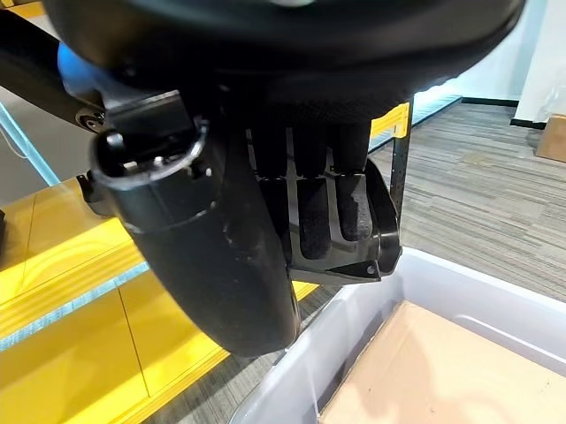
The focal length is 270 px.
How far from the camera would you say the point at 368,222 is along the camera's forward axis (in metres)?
0.076

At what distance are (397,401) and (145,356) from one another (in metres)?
0.509

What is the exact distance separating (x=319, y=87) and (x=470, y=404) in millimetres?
469

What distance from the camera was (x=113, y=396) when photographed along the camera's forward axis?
53.3 cm

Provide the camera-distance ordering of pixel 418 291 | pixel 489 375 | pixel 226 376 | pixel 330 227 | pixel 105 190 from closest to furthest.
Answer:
pixel 105 190 < pixel 330 227 < pixel 489 375 < pixel 418 291 < pixel 226 376

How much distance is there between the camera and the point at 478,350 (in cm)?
39.5

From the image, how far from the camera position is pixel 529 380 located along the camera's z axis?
350 mm

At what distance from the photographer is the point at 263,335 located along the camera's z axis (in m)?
0.078

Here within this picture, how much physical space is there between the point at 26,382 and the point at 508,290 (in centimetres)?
96.6

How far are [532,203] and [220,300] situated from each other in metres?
1.697

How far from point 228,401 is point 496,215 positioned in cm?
135.7

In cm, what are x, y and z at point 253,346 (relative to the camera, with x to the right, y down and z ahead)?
(-0.9, 3.9, 8.1)

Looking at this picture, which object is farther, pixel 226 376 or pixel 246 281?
pixel 226 376

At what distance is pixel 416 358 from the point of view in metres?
0.410

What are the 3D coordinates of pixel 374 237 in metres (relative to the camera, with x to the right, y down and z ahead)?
(0.026, 0.005, 0.077)

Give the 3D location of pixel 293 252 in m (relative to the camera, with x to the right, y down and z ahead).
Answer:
(0.003, 0.010, 0.078)

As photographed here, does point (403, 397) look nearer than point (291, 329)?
No

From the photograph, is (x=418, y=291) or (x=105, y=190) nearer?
(x=105, y=190)

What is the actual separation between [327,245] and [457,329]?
18.42 inches

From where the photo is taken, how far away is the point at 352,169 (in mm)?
81

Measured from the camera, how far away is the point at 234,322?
0.071 m

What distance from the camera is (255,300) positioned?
6.9 cm

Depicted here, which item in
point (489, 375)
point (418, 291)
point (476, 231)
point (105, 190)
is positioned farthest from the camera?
point (476, 231)
